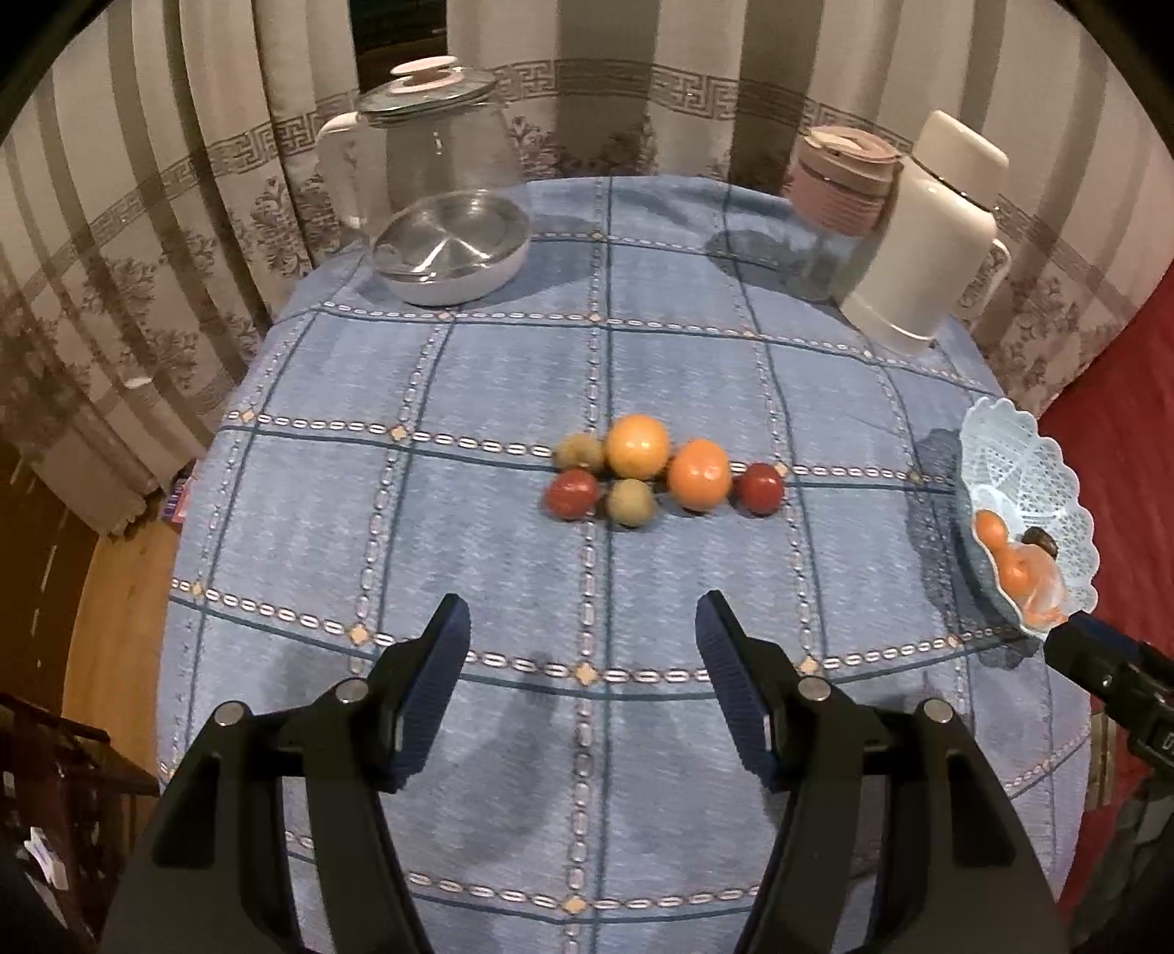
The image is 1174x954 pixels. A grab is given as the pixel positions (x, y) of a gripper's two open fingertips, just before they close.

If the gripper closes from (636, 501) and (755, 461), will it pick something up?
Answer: No

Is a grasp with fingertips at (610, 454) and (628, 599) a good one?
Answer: No

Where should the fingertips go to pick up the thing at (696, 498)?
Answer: [[605, 425], [668, 533]]

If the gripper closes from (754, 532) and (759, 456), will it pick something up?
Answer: Yes

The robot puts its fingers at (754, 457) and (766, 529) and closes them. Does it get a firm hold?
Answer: Yes

